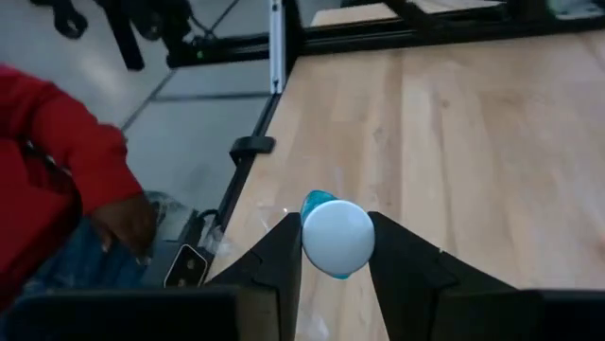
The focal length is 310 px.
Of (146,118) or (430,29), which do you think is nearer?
(430,29)

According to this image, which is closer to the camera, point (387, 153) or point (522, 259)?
point (522, 259)

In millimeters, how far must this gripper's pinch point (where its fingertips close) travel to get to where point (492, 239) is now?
226

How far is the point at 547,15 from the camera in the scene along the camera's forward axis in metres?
0.432

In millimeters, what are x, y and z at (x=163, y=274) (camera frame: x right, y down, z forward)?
(-118, 85, 255)

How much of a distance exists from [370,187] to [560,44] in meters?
0.358

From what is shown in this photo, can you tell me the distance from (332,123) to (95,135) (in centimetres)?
30.9

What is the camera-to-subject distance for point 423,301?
0.065 meters

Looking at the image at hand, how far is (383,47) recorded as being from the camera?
508mm

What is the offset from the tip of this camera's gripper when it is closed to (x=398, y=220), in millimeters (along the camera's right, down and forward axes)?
(82, 28, 190)

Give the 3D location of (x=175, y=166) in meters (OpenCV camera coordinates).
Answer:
(-0.704, -0.033, 1.673)

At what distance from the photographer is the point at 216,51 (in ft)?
1.968

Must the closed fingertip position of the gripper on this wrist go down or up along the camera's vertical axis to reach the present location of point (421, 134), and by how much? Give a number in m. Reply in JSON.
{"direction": "up", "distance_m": 0.063}

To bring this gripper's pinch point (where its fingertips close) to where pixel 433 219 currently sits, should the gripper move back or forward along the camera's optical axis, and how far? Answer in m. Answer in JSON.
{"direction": "forward", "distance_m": 0.182}

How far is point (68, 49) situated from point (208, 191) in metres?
3.132

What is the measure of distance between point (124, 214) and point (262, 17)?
2910 millimetres

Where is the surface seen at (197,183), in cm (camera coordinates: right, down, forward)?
(-54.0, 5.5, 154.7)

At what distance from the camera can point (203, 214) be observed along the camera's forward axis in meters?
0.327

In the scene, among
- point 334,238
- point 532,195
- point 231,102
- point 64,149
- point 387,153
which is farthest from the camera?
point 231,102

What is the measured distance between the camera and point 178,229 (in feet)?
0.985

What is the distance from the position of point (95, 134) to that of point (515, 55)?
0.582 m

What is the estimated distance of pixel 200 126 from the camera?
187.5cm

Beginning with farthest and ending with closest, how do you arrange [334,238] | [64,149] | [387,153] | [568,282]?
1. [64,149]
2. [387,153]
3. [568,282]
4. [334,238]

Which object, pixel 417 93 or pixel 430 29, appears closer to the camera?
pixel 417 93

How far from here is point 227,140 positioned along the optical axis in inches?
67.71

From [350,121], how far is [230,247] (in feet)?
0.724

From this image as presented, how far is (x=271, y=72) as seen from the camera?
0.491 metres
